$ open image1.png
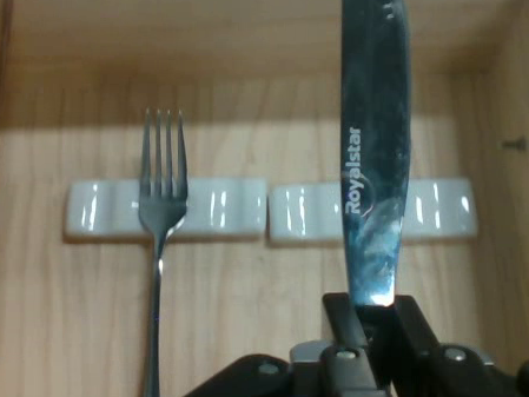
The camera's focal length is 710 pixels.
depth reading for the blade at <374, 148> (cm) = 17.6
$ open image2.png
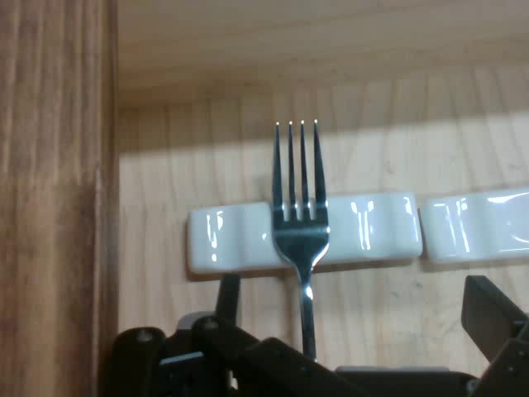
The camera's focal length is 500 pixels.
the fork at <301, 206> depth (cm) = 25.3
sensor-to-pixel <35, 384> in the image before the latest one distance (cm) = 38.8
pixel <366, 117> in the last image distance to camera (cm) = 28.0
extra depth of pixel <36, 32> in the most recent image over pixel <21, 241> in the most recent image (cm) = 2.5
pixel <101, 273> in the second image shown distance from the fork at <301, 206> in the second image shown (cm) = 12.8
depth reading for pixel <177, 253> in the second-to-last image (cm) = 41.1
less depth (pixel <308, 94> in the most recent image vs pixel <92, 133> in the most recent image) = pixel <92, 133> in the most recent image
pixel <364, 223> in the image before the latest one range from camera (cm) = 17.7
